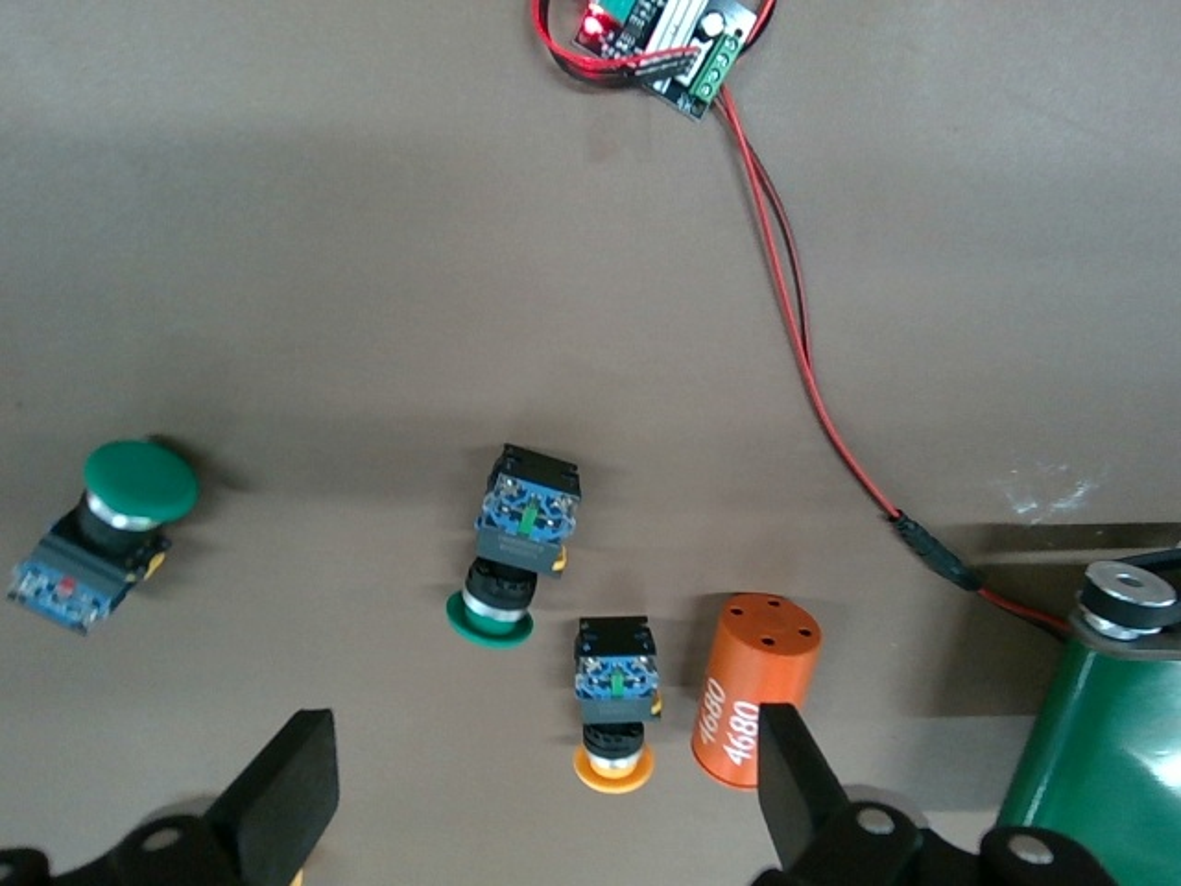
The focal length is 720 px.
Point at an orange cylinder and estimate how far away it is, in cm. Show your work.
Pixel: (755, 689)
Opposite edges: (726, 783), (779, 597)
Apparent size = √((779 − 726)² + (783 − 597)²) = 193 px
Real size ≈ 8.9 cm
Depth = focal length × real size / apparent size = 720 × 8.9 / 193 = 33.2 cm
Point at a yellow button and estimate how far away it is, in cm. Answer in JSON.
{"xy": [613, 702], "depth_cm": 32.0}
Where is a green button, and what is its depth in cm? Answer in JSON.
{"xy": [513, 543], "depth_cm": 28.1}
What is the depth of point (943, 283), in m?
0.28
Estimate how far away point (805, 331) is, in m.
0.28
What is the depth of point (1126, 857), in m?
0.32
